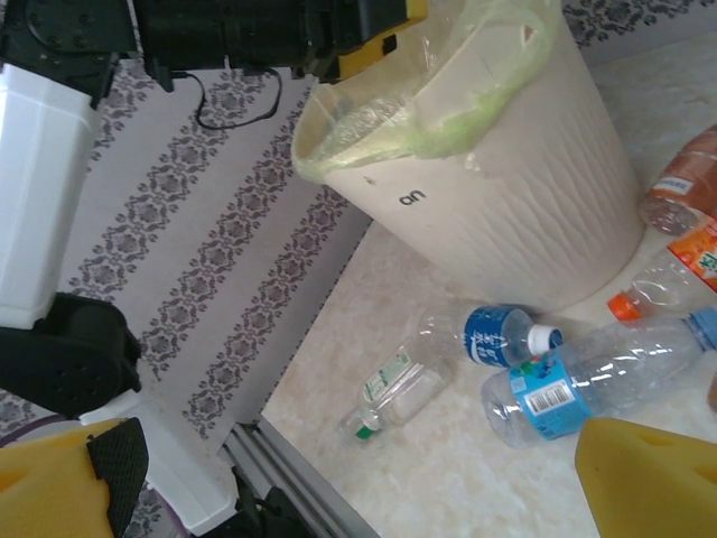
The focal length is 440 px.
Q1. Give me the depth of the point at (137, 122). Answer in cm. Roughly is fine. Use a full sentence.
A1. The distance between the lens and the point at (137, 122) is 70cm.

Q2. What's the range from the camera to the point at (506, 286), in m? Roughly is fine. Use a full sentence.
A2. In camera coordinates, the point at (506, 286) has a depth of 0.45m.

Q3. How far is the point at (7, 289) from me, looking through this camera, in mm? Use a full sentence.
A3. The distance between the lens and the point at (7, 289) is 306mm.

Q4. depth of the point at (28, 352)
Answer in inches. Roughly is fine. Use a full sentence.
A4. The range from the camera to the point at (28, 352) is 12in.

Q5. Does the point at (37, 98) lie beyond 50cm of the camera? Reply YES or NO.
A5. NO

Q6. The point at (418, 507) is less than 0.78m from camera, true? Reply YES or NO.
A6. YES

